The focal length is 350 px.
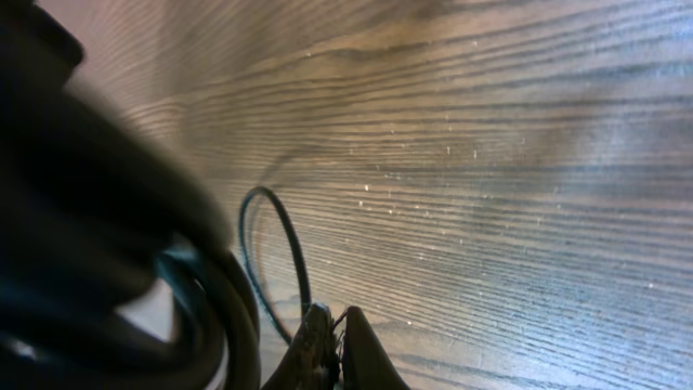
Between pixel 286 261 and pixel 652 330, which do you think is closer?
pixel 652 330

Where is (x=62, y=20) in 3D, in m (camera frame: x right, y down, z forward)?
(-0.408, -0.252, 0.505)

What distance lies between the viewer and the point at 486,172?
6.15 inches

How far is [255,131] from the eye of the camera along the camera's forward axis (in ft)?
0.85

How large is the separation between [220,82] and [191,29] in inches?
2.31

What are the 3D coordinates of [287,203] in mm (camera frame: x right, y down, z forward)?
(-40, 7, 249)

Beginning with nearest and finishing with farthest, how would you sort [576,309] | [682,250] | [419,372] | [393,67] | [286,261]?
1. [682,250]
2. [576,309]
3. [393,67]
4. [419,372]
5. [286,261]

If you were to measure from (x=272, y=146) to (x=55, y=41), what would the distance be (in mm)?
137

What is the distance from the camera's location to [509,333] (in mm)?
163

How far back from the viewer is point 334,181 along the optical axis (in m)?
0.22

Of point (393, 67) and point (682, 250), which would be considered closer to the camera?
point (682, 250)

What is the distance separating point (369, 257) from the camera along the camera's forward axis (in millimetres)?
209

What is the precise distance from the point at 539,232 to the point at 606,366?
5.9cm

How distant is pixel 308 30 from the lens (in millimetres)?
208

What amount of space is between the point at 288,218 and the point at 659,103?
0.667 feet

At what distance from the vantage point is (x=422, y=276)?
0.19m

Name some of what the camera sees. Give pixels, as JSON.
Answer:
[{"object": "thin cable", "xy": [290, 234]}]

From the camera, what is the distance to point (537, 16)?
5.26 inches
